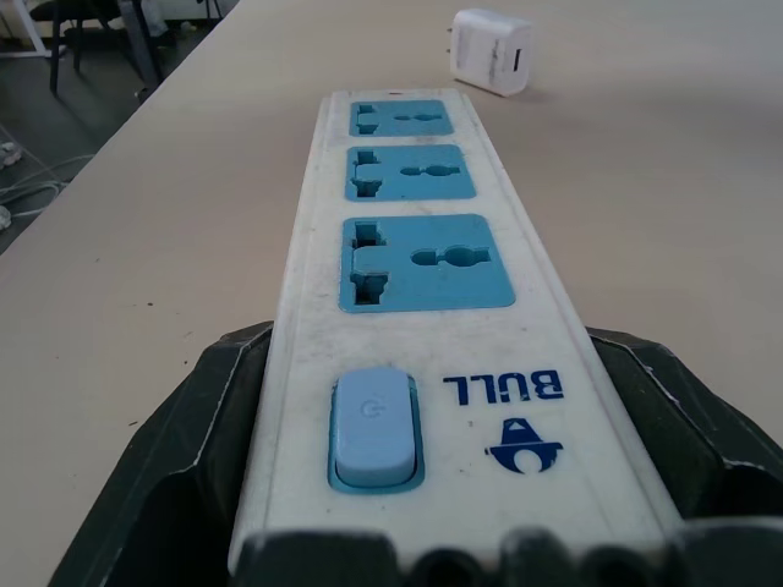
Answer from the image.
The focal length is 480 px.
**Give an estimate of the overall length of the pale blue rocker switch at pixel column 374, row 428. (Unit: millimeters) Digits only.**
16

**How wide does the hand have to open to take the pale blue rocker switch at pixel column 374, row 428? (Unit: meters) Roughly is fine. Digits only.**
0.01

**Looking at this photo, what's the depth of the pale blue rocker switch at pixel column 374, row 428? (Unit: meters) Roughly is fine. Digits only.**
0.06

